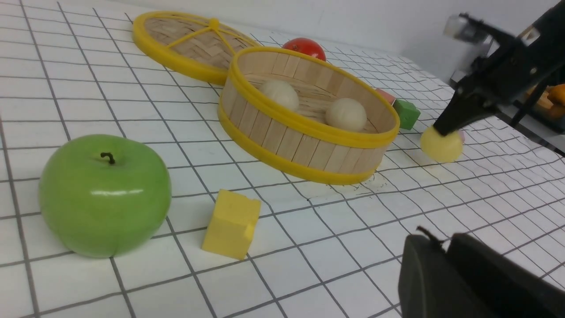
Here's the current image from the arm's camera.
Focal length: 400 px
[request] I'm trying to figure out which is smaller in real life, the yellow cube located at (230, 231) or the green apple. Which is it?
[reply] The yellow cube
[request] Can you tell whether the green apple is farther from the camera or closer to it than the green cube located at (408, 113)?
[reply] Closer
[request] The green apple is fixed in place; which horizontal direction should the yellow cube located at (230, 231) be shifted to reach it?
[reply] Left
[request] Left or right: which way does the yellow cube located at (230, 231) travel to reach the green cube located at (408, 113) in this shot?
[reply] Right
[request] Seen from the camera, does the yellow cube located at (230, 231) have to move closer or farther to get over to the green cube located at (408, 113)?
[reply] Farther
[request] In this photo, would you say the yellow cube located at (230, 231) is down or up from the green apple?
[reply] Down
